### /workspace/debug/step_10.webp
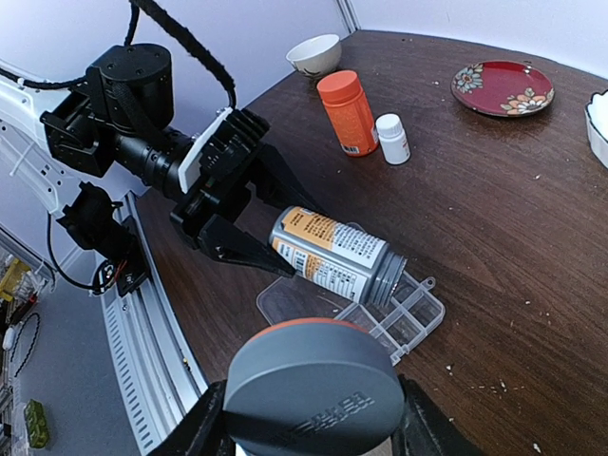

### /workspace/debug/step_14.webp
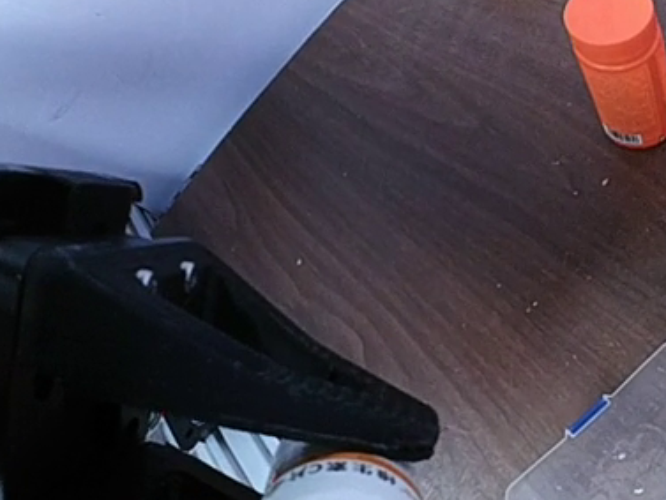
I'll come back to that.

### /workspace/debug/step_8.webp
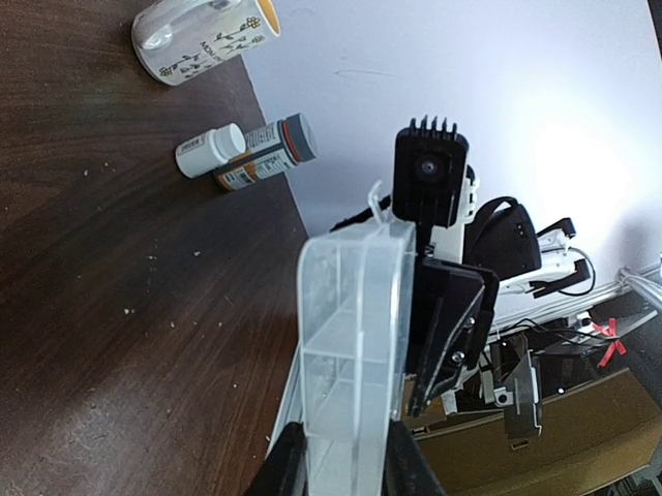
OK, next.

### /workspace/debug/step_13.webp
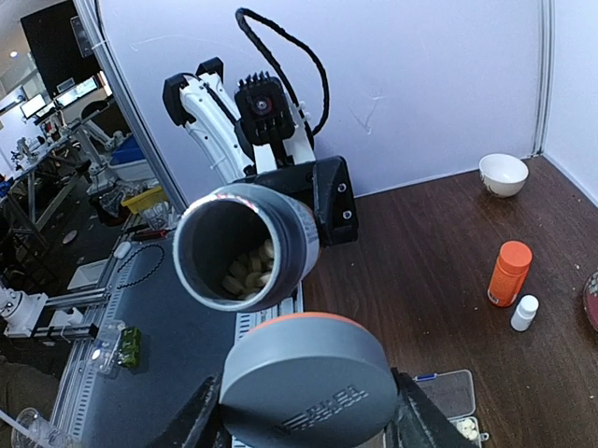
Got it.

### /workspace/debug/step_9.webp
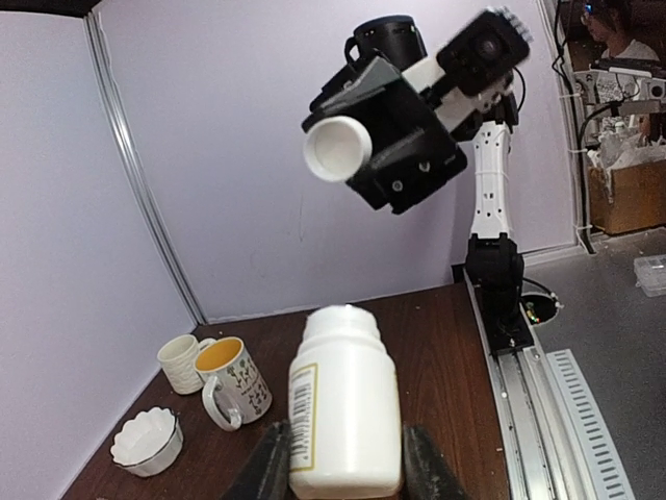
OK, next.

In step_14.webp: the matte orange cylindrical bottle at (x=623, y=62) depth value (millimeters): 287
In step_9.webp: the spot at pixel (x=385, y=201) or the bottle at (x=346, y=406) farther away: spot at pixel (x=385, y=201)
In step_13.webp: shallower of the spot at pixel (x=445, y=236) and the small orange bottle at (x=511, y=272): small orange bottle at (x=511, y=272)
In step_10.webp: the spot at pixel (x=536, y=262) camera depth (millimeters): 247
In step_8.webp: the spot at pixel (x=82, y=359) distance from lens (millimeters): 141
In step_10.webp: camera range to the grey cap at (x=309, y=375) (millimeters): 70
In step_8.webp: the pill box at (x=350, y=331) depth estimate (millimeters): 73
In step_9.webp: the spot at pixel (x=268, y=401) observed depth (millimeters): 521
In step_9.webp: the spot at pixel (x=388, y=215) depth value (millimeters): 744
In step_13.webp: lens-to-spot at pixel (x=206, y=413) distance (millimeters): 69
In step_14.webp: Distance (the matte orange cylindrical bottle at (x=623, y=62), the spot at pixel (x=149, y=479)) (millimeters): 297
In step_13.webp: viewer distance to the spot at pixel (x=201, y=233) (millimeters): 116
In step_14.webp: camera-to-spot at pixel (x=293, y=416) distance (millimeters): 102
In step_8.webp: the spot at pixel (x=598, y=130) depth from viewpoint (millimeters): 590
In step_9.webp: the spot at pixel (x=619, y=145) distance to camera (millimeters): 574
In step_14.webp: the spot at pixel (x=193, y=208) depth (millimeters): 604
